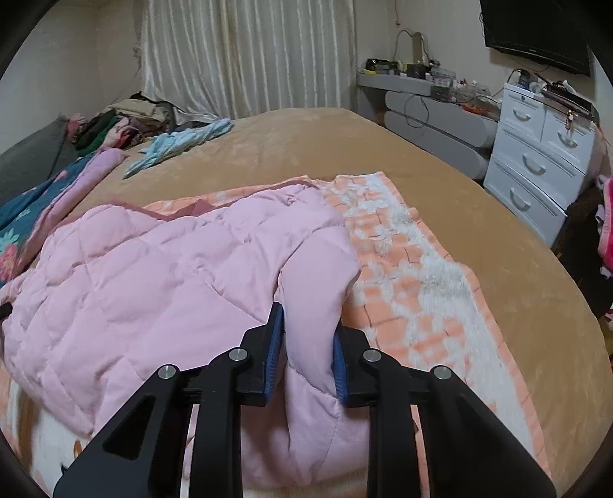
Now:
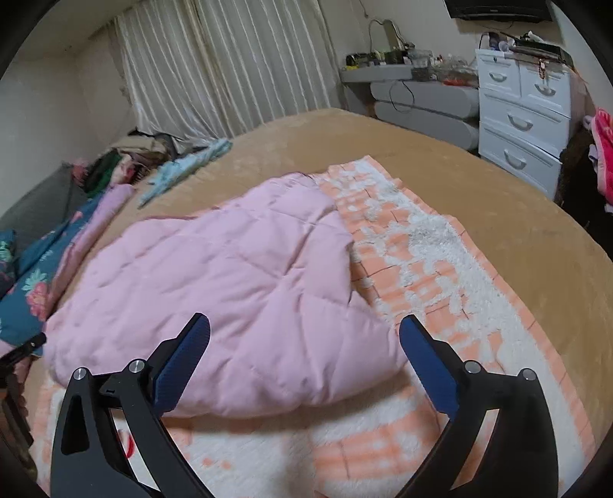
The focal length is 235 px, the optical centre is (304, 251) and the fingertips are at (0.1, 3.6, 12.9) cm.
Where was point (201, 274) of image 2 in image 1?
[160, 307]
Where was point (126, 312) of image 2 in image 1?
[69, 335]
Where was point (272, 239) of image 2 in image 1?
[257, 270]
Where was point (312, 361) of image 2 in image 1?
[295, 456]
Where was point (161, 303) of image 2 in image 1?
[107, 336]
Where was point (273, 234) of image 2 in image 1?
[259, 264]
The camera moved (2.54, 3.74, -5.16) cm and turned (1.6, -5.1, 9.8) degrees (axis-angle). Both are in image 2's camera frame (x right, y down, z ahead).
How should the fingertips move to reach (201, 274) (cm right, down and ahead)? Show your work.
Match in image 1: (160, 307)
Lens distortion: too large to triangulate
Estimated depth ≈ 20.6 cm
Right of the camera ≈ -9.7 cm
Down from the camera ≈ 2.1 cm
Offset = (right, down, depth) − fingertips = (-9.7, 2.1, 20.6) − (0.1, 3.6, 12.9) = (-9.8, -1.5, 7.7) cm
Between the fingers? no
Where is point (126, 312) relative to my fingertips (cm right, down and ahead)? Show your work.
Match in image 1: (69, 335)
Lens distortion: too large to triangulate
Estimated depth ≈ 18.8 cm
Right of the camera ≈ -18.7 cm
Down from the camera ≈ 6.4 cm
Offset = (right, down, depth) − fingertips = (-18.7, 6.4, 18.8) − (0.1, 3.6, 12.9) = (-18.8, 2.8, 5.9) cm
Between the fingers? no
